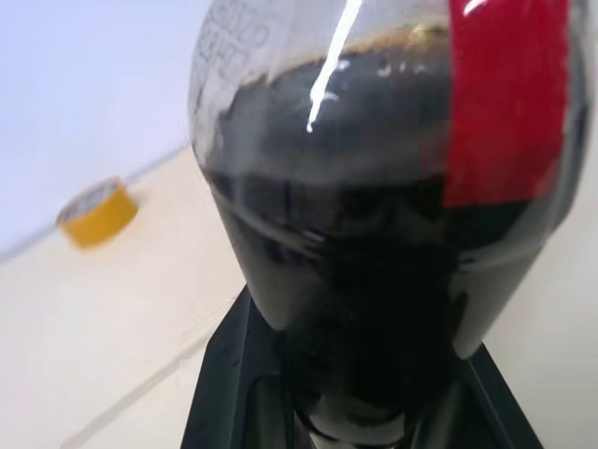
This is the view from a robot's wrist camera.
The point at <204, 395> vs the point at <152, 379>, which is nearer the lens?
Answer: the point at <204, 395>
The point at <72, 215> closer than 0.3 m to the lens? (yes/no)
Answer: no
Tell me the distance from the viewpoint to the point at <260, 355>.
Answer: 0.064 m
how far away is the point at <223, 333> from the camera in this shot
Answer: 0.072 m
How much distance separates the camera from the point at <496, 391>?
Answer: 0.065 m
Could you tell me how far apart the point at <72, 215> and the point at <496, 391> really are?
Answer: 0.504 m
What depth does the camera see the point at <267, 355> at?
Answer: 0.064 m
